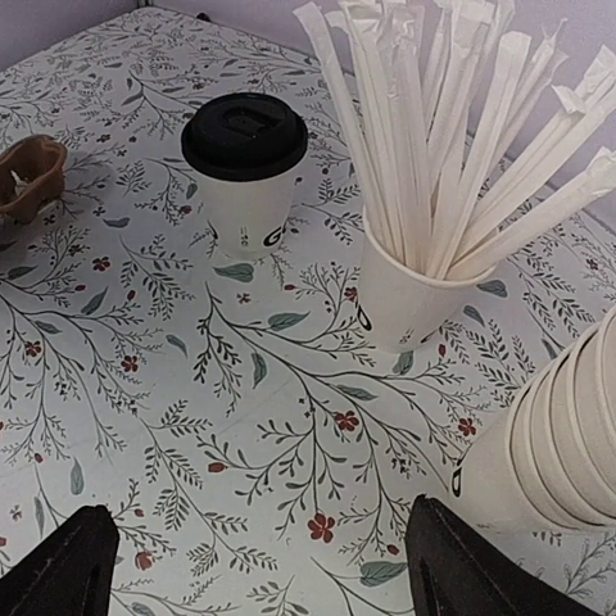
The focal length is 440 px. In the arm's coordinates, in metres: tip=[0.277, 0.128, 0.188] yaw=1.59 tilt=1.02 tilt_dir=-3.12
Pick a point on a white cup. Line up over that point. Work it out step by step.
White cup: at (406, 304)
Where the gripper would land: (262, 547)
Offset right in the image: about 0.089 m
Offset up in the image: about 0.126 m
Image right, in the arm's axes = (cos(yaw), sin(yaw)) = (cos(1.59), sin(1.59)) = (-0.019, 1.000)
Image up, in the arm's axes = (-sin(yaw), cos(yaw)) = (-1.000, -0.019)
Move = offset right * image right + offset up * image up = 0.089 * (-0.019, 1.000) + 0.126 * (-1.000, -0.019) = (-0.128, 0.087) m
Target = tip + move = (0.277, 0.128) + (-0.128, 0.087) = (0.149, 0.215) m
Distance to move = sqrt((-0.128)^2 + 0.087^2) = 0.155 m
Lined up already (within 0.02 m)? 0.155 >= 0.02, so no
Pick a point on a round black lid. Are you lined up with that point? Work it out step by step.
Round black lid: at (245, 135)
Where the gripper would land: (262, 547)
Offset right in the image: about -0.003 m
Offset up in the image: about 0.233 m
Image right, in the arm's axes = (cos(yaw), sin(yaw)) = (cos(1.59), sin(1.59)) = (-0.019, 1.000)
Image up, in the arm's axes = (-sin(yaw), cos(yaw)) = (-1.000, -0.019)
Move = offset right * image right + offset up * image up = -0.003 * (-0.019, 1.000) + 0.233 * (-1.000, -0.019) = (-0.233, -0.007) m
Target = tip + move = (0.277, 0.128) + (-0.233, -0.007) = (0.044, 0.121) m
Distance to move = sqrt((-0.233)^2 + (-0.007)^2) = 0.233 m
Lined up (within 0.02 m)? 0.233 >= 0.02, so no
